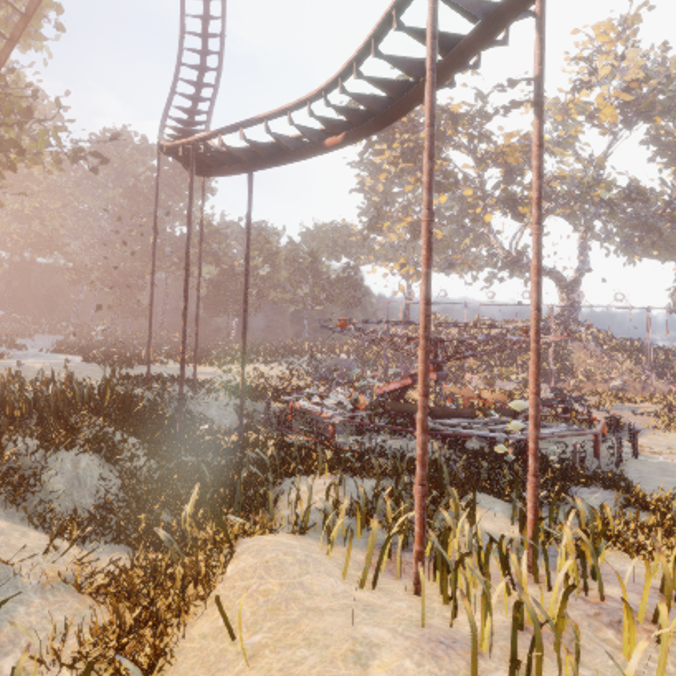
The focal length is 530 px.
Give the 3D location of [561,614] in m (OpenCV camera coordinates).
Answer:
(2.38, 2.99, 6.46)

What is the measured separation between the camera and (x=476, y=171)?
47188 mm

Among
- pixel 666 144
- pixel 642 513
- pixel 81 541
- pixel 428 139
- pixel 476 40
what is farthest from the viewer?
pixel 666 144

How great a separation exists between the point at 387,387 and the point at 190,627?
18.5m

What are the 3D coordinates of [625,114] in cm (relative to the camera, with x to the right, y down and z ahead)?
(2755, -2200, 5376)

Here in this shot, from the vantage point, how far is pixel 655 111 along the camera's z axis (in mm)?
52788

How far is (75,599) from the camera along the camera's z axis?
25.1 feet

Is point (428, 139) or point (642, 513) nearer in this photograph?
point (428, 139)

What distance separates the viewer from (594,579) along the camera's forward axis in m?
8.64

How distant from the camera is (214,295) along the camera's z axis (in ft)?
209

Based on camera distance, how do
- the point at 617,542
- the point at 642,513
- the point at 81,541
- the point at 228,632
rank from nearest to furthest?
the point at 228,632 < the point at 81,541 < the point at 617,542 < the point at 642,513

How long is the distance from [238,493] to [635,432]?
13978 millimetres

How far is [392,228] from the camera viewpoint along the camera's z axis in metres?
70.0

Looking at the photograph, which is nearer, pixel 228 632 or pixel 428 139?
pixel 228 632

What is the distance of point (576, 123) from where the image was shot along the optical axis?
54.6 metres

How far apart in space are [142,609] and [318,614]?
8.69 feet

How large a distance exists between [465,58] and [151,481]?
11.3 meters

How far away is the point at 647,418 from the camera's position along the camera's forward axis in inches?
1145

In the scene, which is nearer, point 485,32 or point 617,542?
point 485,32

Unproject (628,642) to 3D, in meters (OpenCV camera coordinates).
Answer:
(2.91, 3.07, 6.13)

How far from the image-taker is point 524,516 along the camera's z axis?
998 centimetres

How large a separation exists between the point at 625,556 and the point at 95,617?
955 cm

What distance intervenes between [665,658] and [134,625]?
5748 millimetres
